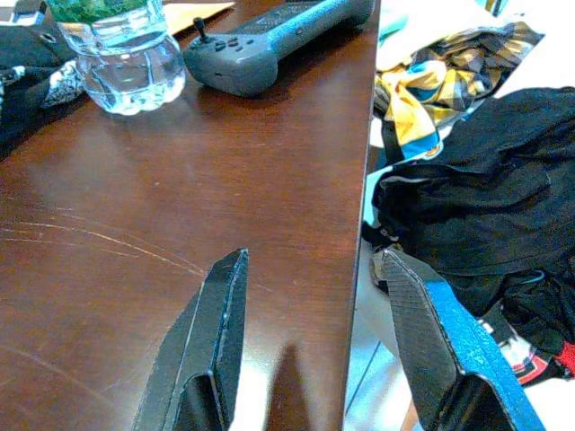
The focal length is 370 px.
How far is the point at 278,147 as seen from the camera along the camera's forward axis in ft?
0.773

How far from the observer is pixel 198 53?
0.279 meters

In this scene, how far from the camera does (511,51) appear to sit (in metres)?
0.811

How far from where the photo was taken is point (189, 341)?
72 millimetres

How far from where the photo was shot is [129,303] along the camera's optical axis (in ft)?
0.542

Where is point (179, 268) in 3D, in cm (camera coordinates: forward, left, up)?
(17.6, 5.2, -2.8)

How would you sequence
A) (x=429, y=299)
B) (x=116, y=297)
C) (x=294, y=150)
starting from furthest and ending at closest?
(x=294, y=150) > (x=116, y=297) > (x=429, y=299)

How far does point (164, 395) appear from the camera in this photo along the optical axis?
0.063 m

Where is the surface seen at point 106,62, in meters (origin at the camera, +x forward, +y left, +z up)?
(0.255, 0.126, 0.104)

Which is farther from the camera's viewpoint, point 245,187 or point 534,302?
point 534,302

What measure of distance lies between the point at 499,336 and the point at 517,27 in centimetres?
71.9

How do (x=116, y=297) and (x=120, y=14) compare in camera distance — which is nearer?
(x=116, y=297)

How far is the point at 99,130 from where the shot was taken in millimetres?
277

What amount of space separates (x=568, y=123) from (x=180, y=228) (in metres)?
0.395

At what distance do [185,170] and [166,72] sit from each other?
96 mm

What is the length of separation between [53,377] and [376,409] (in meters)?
0.777

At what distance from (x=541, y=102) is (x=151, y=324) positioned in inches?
17.67

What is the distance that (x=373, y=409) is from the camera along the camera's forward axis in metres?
0.774

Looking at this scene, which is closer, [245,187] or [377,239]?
[245,187]

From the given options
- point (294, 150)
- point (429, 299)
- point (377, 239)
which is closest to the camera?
point (429, 299)

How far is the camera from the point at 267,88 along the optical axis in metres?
0.284

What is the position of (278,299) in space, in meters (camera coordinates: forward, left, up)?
(0.160, 0.003, -0.039)

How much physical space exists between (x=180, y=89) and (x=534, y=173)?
1.181ft
